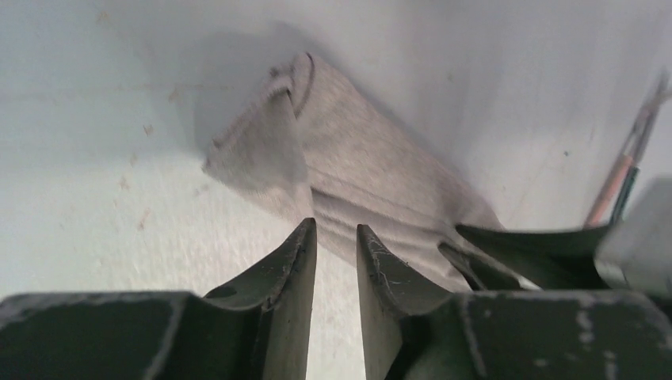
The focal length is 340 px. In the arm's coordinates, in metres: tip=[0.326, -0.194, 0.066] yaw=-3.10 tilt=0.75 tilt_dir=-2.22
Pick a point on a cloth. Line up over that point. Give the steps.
Cloth: pixel (311, 153)
Going straight down, the gripper lands at: (287, 197)
Gap right in the picture ≈ 0.016 m
Gap up in the picture ≈ 0.023 m
Picture right, in the arm's axes = (cos(yaw), sin(yaw)) = (cos(-3.10), sin(-3.10)) = (-0.999, -0.042)
Picture up, in the arm's axes = (-sin(yaw), cos(yaw)) = (0.042, -0.999)
Move = gap right * picture right + gap up * picture up = 0.016 * (-0.999, -0.042) + 0.023 * (0.042, -0.999) = (-0.015, -0.024) m
Goal = tip + move = (0.326, -0.194) + (-0.015, -0.024) = (0.311, -0.218) m
Distance to move = sqrt((-0.015)^2 + (-0.024)^2) = 0.028 m
Already lined up (within 0.02 m)? 0.028 >= 0.02, so no
